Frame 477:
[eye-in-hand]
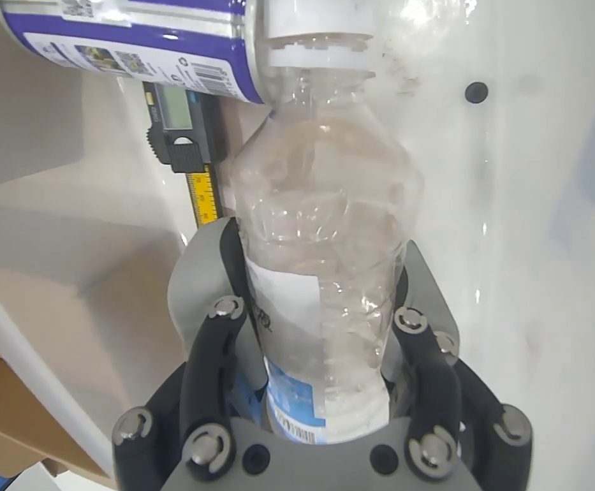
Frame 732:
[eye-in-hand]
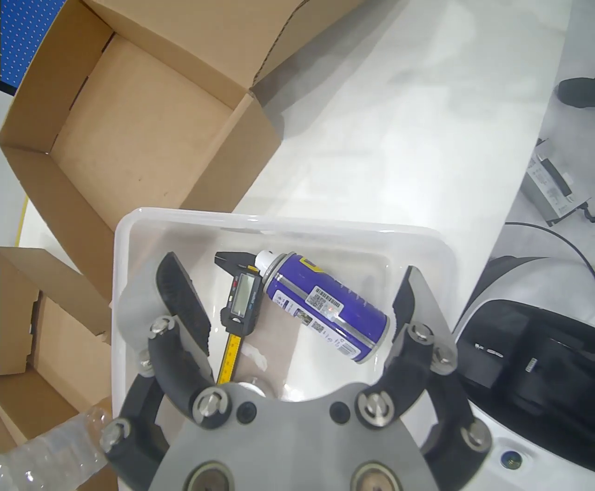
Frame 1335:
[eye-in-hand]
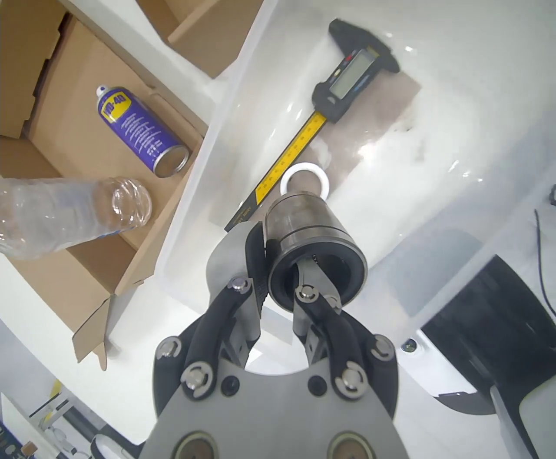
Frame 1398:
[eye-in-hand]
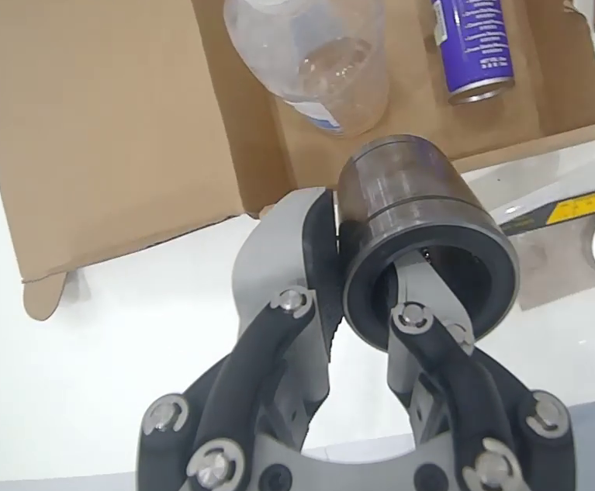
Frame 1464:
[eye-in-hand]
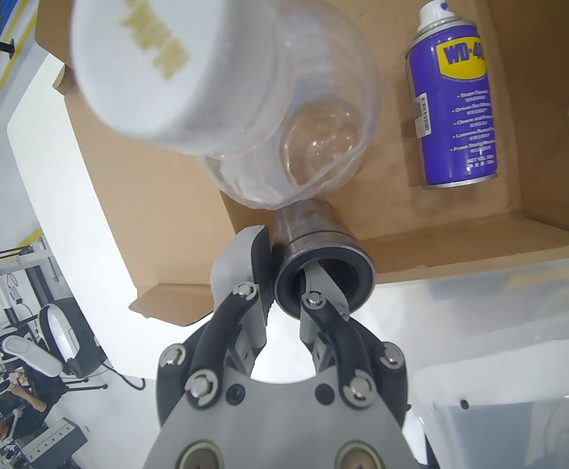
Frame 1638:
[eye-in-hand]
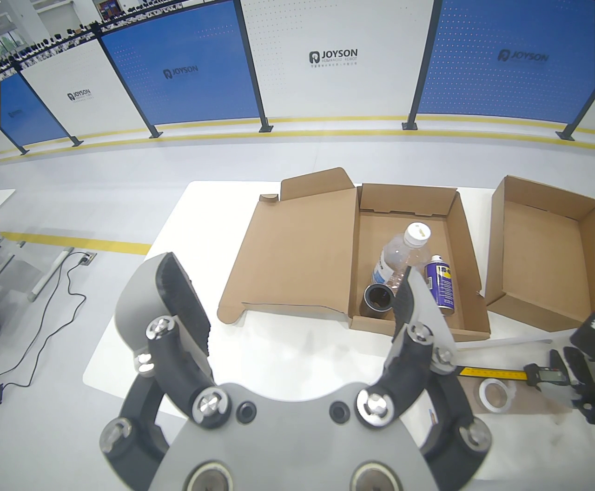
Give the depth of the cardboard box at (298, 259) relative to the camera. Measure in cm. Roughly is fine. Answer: 46
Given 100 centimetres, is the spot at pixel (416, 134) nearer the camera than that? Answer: No
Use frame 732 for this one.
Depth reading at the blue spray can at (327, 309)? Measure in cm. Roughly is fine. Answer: 16
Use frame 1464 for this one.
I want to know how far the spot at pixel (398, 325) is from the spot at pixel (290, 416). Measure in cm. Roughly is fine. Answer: 20
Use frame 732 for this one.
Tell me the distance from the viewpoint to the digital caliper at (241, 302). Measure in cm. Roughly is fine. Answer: 20
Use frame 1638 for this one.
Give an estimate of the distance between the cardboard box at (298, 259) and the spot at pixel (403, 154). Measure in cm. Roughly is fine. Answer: 192
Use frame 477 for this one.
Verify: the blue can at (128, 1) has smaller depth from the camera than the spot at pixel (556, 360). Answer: Yes
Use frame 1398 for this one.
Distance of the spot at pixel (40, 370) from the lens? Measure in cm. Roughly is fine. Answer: 40
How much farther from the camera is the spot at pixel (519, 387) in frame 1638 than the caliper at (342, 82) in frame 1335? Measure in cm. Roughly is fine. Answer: 15
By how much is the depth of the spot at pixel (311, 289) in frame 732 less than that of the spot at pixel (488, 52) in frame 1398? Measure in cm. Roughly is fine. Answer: 4
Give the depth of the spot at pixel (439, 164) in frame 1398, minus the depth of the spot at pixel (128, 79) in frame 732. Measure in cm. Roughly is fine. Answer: -13
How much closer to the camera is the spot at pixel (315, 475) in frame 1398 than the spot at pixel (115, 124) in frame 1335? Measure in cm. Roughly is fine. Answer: 14
